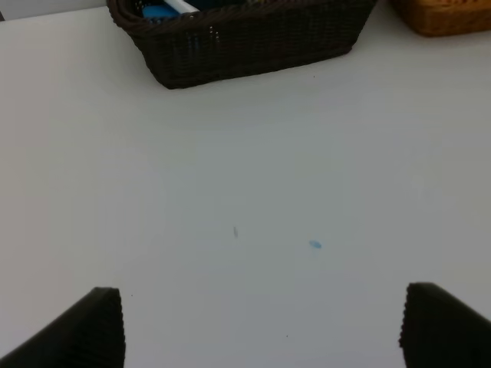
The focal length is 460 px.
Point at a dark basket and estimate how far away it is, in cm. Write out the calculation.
Pixel: (253, 47)
Edge pixels: (135, 44), (353, 44)
Span in the image = 353 - 135 = 218 px
Physical span ~ 24.5 cm
Distance from the camera = focal length * physical span / span in the image = 460 * 24.5 / 218 = 51.7 cm
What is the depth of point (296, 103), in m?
0.517
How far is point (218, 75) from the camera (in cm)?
51.8
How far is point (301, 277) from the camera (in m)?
0.388
